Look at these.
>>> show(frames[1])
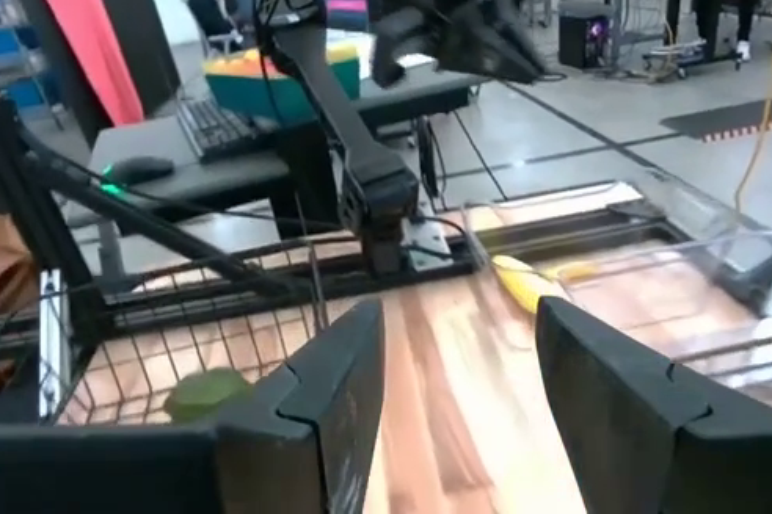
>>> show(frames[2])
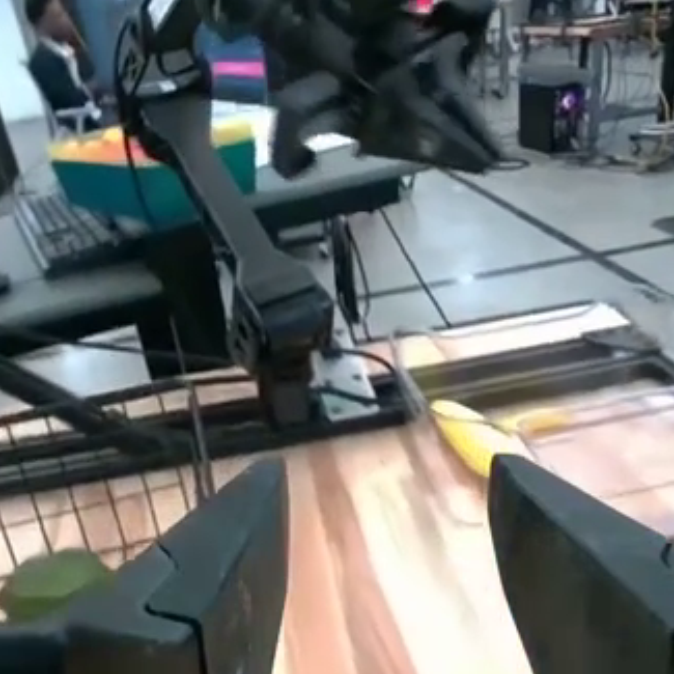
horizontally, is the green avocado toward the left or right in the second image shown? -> Left
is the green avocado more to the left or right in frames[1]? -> Left
